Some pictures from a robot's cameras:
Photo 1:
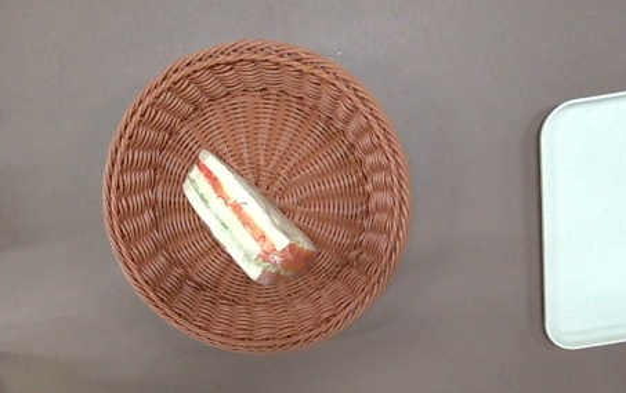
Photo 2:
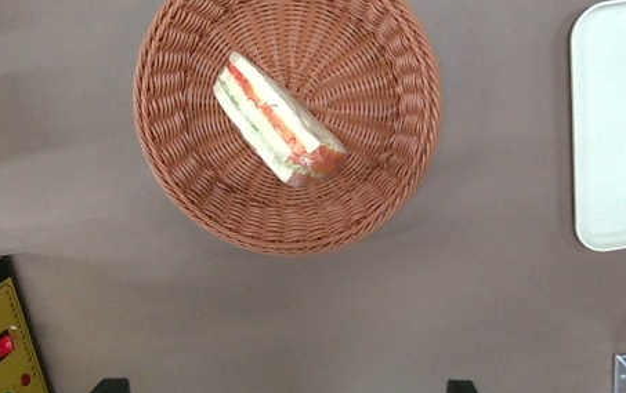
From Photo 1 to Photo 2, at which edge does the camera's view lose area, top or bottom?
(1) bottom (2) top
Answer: 2
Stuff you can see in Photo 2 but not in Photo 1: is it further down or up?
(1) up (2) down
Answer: 2
